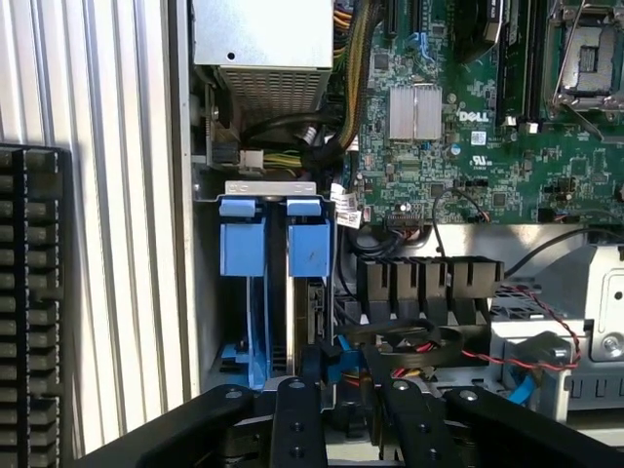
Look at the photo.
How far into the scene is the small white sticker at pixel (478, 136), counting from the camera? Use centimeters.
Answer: It's roughly 33.3 centimeters from the lens.
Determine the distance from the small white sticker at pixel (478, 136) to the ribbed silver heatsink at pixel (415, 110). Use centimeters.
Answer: Close to 6.3 centimeters.
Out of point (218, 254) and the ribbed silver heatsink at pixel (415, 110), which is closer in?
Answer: Point (218, 254) sits closer.
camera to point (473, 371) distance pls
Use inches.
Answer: That's 10.8 inches.
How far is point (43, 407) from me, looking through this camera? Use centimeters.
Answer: 32.4 centimeters.
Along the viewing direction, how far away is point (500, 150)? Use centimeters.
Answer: Somewhere near 33.6 centimeters.
